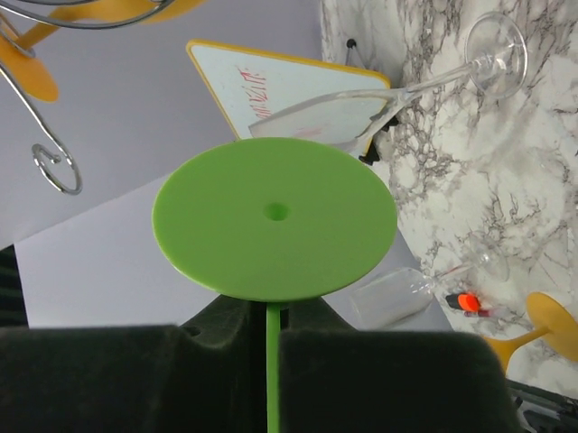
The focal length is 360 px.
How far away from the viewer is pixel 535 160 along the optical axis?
294 mm

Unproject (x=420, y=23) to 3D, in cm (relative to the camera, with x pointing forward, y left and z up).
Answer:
(36.9, -13.5, 20.6)

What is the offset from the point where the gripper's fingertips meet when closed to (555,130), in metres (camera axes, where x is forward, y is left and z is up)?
(0.112, -0.203, 0.086)

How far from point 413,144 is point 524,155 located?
0.219 m

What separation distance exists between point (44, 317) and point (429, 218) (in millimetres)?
913

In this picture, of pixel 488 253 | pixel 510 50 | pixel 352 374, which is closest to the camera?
pixel 352 374

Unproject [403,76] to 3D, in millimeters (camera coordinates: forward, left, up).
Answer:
(455, -144, 185)

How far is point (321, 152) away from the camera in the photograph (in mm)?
129

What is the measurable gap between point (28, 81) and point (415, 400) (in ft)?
0.985

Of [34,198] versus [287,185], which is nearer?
[287,185]

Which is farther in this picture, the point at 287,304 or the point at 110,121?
the point at 110,121

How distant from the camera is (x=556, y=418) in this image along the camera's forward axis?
0.433 metres

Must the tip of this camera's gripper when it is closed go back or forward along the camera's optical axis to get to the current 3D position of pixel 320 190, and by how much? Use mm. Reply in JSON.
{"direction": "back", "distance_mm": 34}

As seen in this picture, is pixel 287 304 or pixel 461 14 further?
pixel 461 14

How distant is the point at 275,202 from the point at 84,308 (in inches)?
36.45

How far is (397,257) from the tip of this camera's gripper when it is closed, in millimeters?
692

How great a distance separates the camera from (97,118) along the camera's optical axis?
0.692m

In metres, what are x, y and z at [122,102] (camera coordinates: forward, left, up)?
(0.684, 0.330, 0.228)

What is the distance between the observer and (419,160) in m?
0.516

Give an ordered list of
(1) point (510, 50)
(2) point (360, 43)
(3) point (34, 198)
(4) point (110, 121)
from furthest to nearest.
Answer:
(3) point (34, 198), (4) point (110, 121), (2) point (360, 43), (1) point (510, 50)

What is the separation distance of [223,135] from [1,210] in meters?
0.541

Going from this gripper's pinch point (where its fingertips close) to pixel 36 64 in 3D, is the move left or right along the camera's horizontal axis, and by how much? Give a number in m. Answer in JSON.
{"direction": "left", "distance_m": 0.177}

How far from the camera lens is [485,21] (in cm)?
28.2

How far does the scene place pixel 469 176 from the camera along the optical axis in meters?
0.404

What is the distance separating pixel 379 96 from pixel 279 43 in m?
0.511

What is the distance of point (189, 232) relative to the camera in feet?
0.326

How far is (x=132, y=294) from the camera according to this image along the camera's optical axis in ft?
2.795
